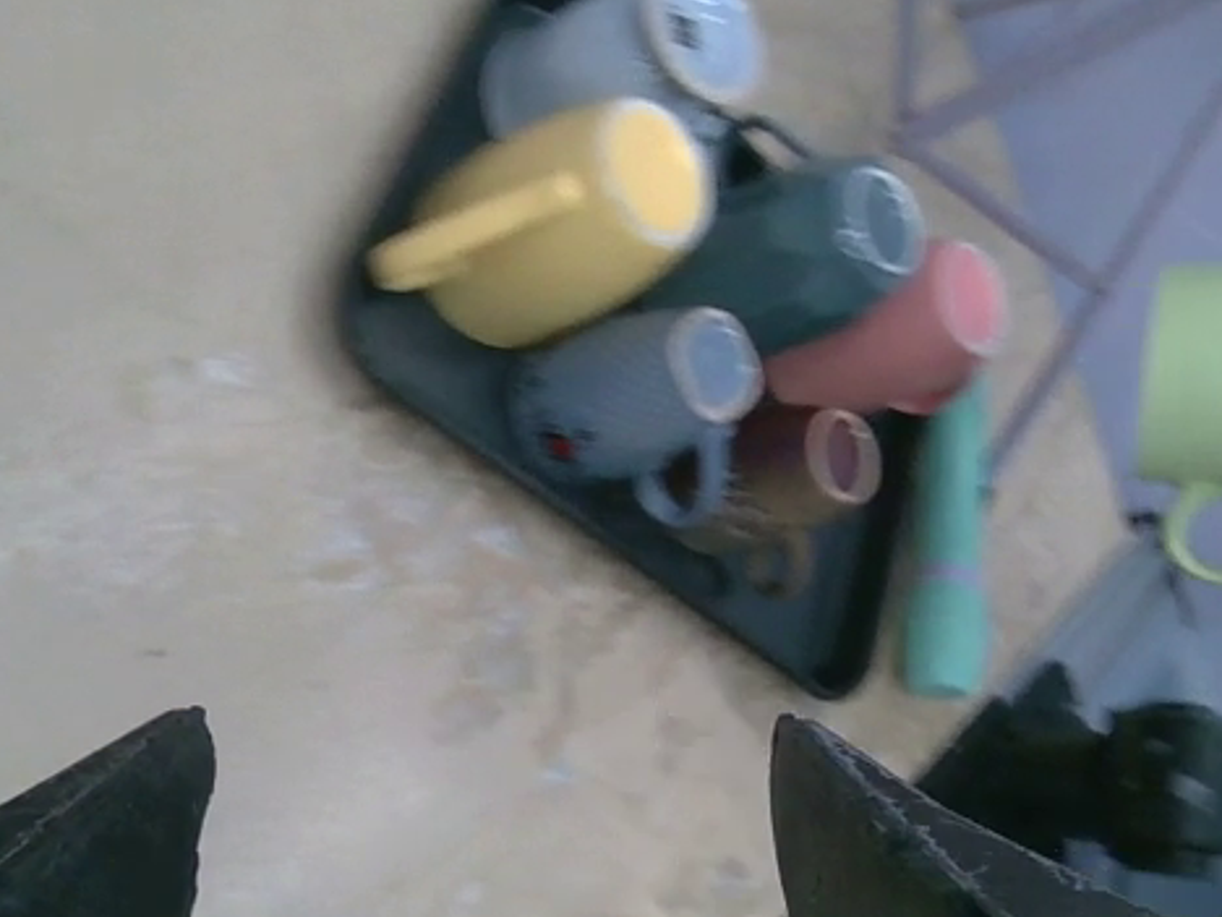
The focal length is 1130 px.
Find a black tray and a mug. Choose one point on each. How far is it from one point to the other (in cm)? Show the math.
Black tray: pixel (813, 630), depth ~ 59.1 cm
Mug: pixel (567, 212), depth ~ 40.3 cm
Offset in the image plane ~ 21.1 cm
Depth offset = 59.1 - 40.3 = 18.8 cm
Straight-line distance = sqrt(offset in the image plane**2 + depth offset**2) = sqrt(21.1**2 + 18.8**2) = 28.3 cm
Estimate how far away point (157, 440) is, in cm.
39.0
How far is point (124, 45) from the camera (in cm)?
39.9
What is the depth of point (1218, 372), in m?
0.366
